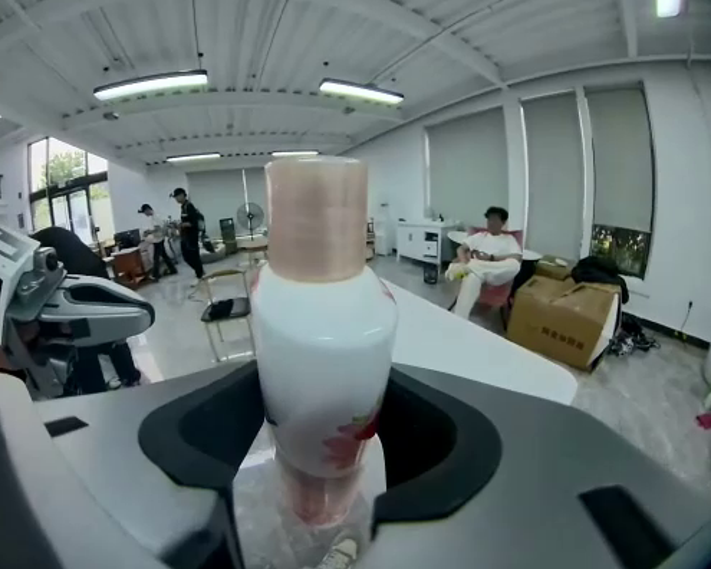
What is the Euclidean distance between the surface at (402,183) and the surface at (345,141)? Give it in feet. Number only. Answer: 6.1
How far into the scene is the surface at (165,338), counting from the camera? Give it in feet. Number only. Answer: 5.8
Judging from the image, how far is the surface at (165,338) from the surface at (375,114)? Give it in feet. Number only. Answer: 14.1
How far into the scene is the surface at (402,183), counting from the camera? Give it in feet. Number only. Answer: 13.2
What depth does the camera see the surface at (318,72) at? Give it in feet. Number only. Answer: 6.0
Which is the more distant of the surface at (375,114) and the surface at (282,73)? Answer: surface at (375,114)
